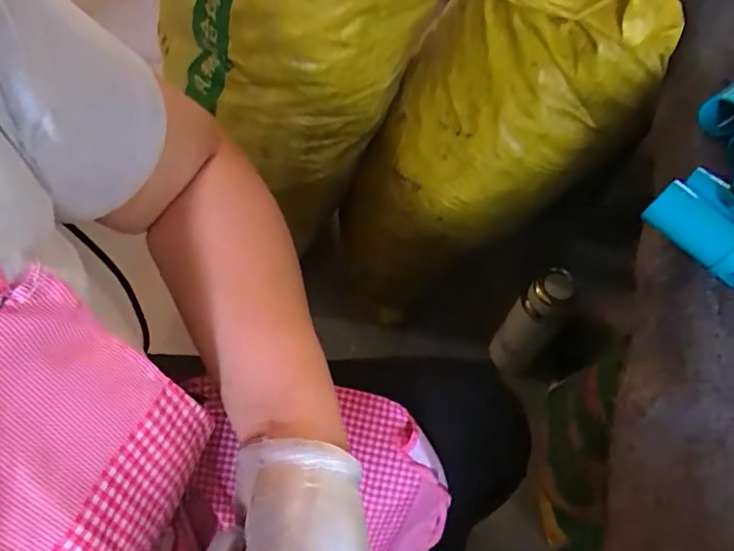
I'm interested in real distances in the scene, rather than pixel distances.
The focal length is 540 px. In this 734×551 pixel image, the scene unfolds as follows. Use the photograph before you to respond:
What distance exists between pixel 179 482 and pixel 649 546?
0.787 feet

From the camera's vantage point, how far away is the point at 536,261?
0.993 metres

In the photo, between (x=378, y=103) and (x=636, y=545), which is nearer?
(x=636, y=545)

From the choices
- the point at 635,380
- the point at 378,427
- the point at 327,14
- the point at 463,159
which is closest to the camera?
the point at 635,380

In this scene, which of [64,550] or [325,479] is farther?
[325,479]

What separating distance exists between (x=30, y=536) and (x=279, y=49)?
0.534m

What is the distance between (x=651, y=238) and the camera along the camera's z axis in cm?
37.2

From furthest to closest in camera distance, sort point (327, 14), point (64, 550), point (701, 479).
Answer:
point (327, 14) > point (701, 479) > point (64, 550)

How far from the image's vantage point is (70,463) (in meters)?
0.200

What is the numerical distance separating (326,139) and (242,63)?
6.00 inches

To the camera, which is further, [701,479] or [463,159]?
[463,159]

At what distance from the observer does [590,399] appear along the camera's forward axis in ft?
2.049

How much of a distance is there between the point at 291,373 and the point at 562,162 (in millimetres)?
484

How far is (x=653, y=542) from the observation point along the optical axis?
27.7cm

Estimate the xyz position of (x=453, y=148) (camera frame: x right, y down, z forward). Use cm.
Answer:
(11.0, -16.2, 68.8)

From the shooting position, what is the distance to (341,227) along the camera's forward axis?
96.3 cm

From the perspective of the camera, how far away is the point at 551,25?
0.541m

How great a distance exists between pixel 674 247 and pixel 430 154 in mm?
430

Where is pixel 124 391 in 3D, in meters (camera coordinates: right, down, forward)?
(-0.102, 0.049, 0.223)

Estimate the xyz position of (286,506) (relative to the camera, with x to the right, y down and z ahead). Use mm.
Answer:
(-33, 95, 221)

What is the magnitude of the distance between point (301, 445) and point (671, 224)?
0.263 metres

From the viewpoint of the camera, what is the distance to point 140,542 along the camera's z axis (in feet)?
0.783

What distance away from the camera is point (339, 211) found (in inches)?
38.58
